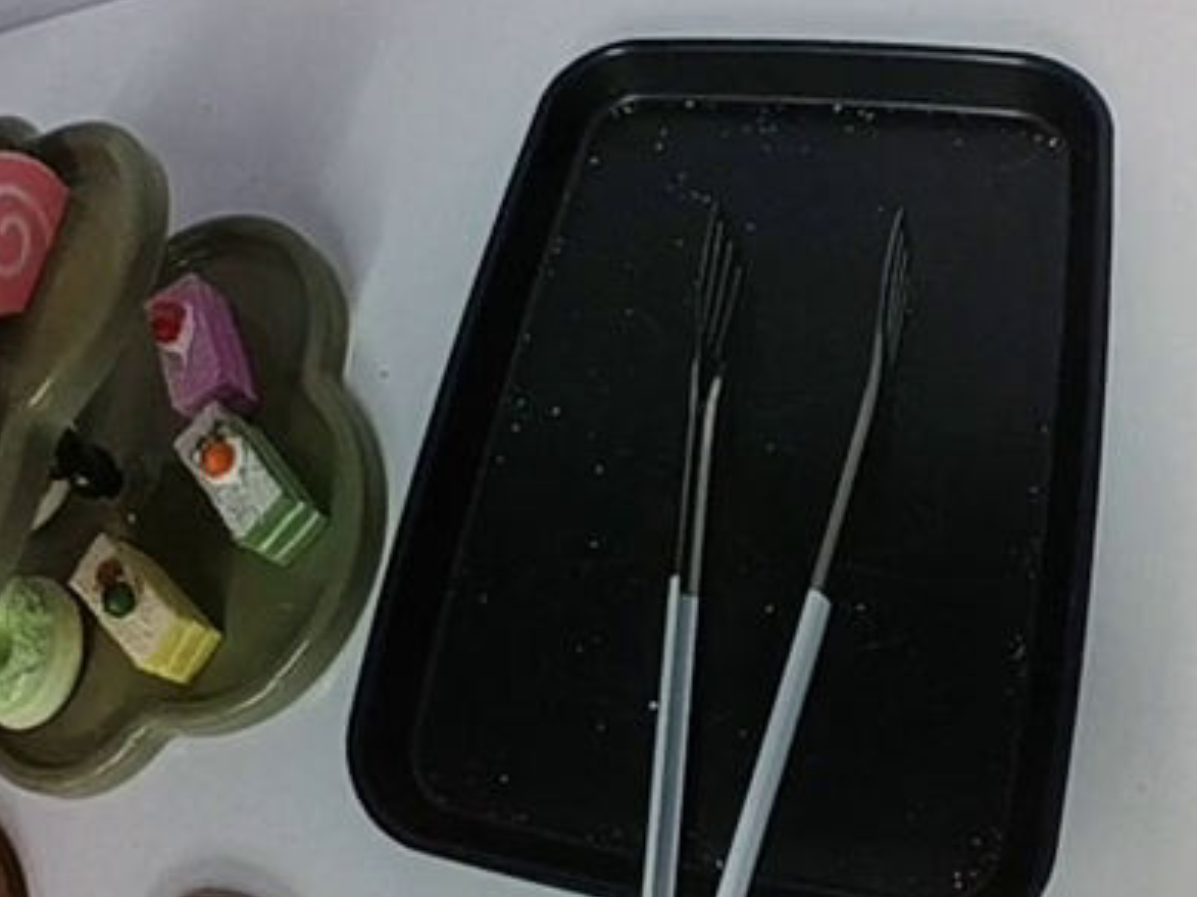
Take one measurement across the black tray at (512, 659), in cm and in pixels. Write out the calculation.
Physical size ≈ 23.8 cm
Edges: (432, 426), (1090, 522)
Size in pixels = √((1090 - 432)² + (522 - 426)²) = 665 px
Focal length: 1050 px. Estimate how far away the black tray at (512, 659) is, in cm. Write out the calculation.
Depth = focal length · physical size / size in pixels = 1050 · 23.8 / 665 = 37.6 cm
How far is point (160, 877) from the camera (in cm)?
36.5
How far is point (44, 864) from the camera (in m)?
0.375
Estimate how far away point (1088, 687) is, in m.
0.335
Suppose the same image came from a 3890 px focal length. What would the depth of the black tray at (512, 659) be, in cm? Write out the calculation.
Depth = focal length · physical size / size in pixels = 3890 · 23.8 / 665 = 139.2 cm
